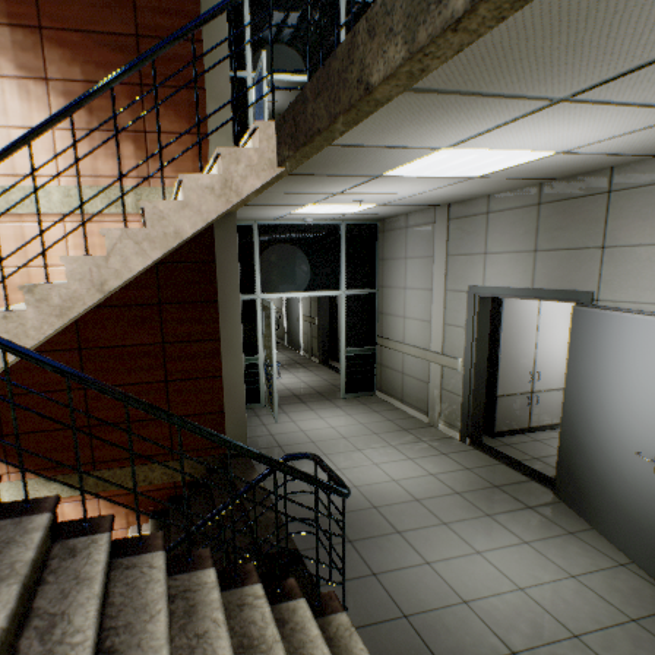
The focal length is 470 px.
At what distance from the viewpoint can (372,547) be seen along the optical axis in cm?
415

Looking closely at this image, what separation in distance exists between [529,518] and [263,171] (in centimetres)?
410

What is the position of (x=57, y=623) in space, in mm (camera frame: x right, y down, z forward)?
(-1153, 1266, 1780)

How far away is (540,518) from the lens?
4.74 m

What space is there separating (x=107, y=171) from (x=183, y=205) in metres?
2.87

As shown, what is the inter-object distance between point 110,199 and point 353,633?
5091 millimetres

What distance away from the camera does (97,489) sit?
567 cm

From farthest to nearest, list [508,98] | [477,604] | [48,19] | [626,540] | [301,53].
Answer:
[301,53] → [48,19] → [626,540] → [477,604] → [508,98]

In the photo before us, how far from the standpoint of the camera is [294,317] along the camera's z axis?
14.1 meters

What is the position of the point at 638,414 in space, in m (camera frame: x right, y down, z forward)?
(2.47, 0.73, 4.02)

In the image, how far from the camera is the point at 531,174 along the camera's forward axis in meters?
4.81

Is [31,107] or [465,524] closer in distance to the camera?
[465,524]

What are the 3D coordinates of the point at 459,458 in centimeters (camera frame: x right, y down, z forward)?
(169, 174, 620)

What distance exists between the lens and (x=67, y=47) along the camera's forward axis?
515cm

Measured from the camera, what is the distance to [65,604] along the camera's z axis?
189cm

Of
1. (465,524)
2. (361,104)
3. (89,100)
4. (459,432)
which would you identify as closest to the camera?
(361,104)

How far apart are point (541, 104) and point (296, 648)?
3.25m

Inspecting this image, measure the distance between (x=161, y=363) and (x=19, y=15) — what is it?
4.04 m

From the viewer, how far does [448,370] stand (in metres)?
7.07

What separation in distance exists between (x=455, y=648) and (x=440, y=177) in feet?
12.9

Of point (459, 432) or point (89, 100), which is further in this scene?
point (459, 432)

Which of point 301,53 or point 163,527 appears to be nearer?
point 163,527

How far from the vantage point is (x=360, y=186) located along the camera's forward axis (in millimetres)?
4982
